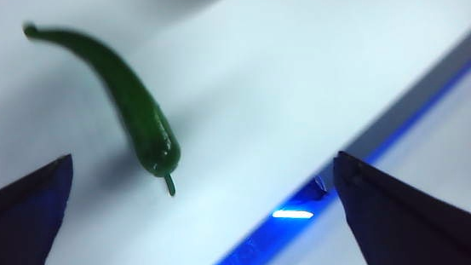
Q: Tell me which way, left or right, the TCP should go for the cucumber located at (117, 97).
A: left
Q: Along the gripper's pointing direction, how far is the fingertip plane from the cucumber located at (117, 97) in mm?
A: 152
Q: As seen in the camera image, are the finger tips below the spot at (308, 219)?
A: no
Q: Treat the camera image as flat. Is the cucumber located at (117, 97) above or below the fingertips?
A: above
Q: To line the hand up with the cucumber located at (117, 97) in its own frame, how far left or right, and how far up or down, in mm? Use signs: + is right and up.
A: [-65, -35]
